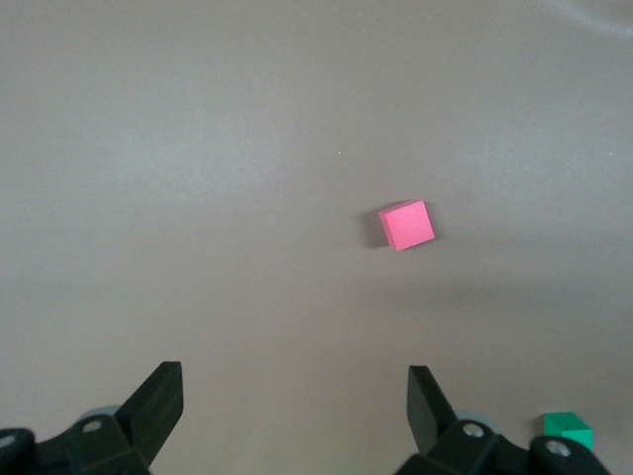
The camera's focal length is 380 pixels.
<question>depth from camera for the spot at pixel [536, 124]</question>
<answer>The spot at pixel [536, 124] has a depth from the camera of 60.4 cm.</answer>
<question>How far is the spot at pixel [160, 205] from where the picture was taken?</question>
<answer>The estimated depth of the spot at pixel [160, 205] from the camera is 62.3 cm.</answer>
<question>Measure how far the spot at pixel [168, 366] and the spot at pixel [33, 246] are from each other.</question>
<answer>The spot at pixel [33, 246] lies at a distance from the spot at pixel [168, 366] of about 64.9 cm.</answer>
<question>Check whether the distance from the camera to the spot at pixel [168, 366] exceeds 9 cm.</question>
<answer>yes</answer>
<question>Let me check the distance from the spot at pixel [183, 293] to the spot at pixel [536, 124].</question>
<answer>Measured point to point, the spot at pixel [183, 293] and the spot at pixel [536, 124] are 63.6 cm apart.</answer>
<question>Need depth of the spot at pixel [33, 246] from the camera.</question>
<answer>Along the camera's viewing axis, the spot at pixel [33, 246] is 63.2 cm out.</answer>
<question>Give me the depth of the spot at pixel [183, 293].</question>
<answer>From where the picture was taken, the spot at pixel [183, 293] is about 64.2 cm away.</answer>
